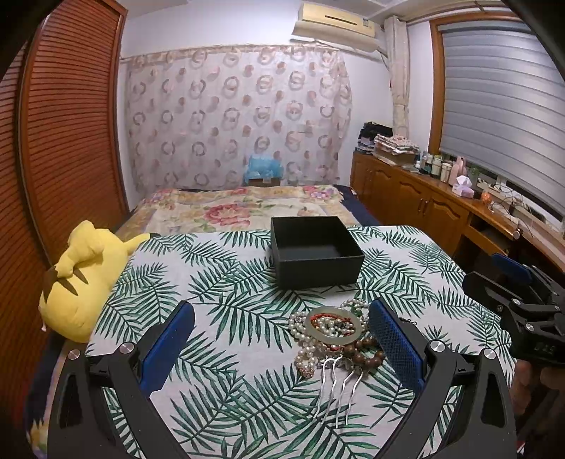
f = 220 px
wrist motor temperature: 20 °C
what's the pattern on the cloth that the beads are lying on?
green palm leaves on white

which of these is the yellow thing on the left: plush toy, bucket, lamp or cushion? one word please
toy

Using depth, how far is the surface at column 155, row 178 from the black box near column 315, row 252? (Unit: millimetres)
Around 2145 mm, point to point.

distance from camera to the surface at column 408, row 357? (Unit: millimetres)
It's roughly 66 mm from the lens.

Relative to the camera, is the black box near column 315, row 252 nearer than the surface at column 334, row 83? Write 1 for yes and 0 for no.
1

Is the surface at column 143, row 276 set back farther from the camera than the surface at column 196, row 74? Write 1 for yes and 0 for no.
0

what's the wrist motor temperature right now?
20 °C

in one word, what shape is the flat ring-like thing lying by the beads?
round

